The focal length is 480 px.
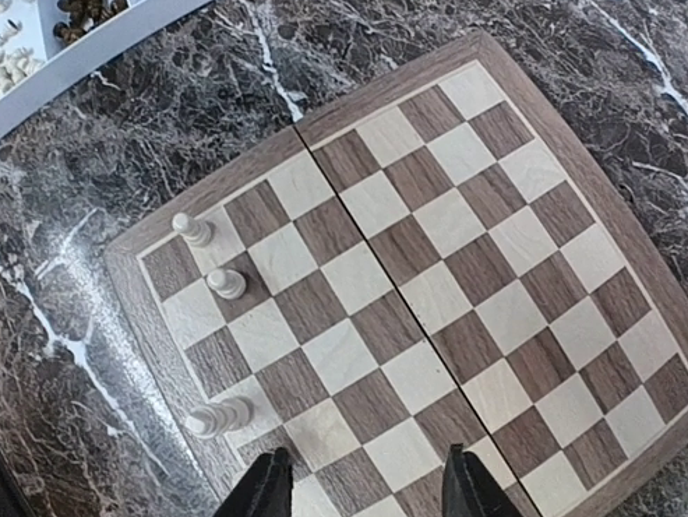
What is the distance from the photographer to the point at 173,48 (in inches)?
13.01

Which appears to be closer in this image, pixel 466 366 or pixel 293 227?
pixel 466 366

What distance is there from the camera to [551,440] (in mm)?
224

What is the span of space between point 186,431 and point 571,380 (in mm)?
210

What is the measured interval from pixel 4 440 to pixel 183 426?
0.17 metres

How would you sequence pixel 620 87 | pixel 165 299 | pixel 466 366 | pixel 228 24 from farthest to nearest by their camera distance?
pixel 228 24, pixel 620 87, pixel 165 299, pixel 466 366

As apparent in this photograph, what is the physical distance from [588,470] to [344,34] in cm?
32.1

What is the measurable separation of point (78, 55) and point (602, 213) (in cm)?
38.5

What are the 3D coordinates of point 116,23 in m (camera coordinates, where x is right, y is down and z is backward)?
(-0.175, -0.175, -0.304)

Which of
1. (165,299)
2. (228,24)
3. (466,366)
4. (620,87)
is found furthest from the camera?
(228,24)

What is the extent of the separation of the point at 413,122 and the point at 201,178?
0.463 ft

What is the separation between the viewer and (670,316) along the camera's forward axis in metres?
0.23

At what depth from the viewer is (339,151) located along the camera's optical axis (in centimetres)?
26.9

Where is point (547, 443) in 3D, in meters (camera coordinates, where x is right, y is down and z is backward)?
(0.106, 0.099, -0.224)

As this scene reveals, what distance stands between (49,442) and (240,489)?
0.921ft

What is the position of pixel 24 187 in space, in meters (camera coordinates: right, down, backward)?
(-0.253, -0.052, -0.317)

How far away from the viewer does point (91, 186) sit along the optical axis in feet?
1.02

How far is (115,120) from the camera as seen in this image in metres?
0.32

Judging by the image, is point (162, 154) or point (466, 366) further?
point (162, 154)

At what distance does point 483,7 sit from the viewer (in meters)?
0.31

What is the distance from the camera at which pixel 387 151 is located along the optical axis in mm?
267

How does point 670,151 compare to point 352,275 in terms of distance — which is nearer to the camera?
point 352,275

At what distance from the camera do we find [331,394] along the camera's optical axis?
0.24 meters
